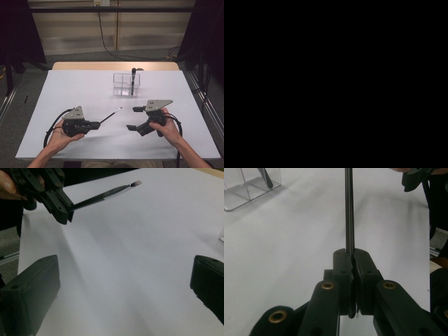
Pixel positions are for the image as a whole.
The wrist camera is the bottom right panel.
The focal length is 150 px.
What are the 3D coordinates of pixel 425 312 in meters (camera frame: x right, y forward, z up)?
(0.033, 0.056, -0.022)

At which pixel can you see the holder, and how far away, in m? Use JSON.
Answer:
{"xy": [236, 185], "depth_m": 0.225}

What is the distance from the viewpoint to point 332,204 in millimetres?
298

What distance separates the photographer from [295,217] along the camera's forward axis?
0.830 feet

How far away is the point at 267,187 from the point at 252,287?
0.662 ft

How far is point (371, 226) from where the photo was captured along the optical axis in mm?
270

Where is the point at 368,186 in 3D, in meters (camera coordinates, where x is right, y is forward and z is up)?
(0.080, 0.374, 0.161)

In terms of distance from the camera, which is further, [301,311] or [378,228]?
[378,228]

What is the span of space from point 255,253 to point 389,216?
9.72 inches

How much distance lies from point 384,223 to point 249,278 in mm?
233

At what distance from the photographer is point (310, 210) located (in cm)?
27.2

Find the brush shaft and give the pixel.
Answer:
(348,210)

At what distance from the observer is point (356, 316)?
0.161m

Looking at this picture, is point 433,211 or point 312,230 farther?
point 433,211

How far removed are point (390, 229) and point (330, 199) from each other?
0.132 m

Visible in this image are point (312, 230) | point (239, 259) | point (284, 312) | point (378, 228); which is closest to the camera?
point (284, 312)

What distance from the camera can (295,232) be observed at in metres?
0.229

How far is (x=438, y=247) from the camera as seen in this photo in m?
1.294

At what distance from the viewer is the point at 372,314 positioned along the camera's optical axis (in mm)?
80
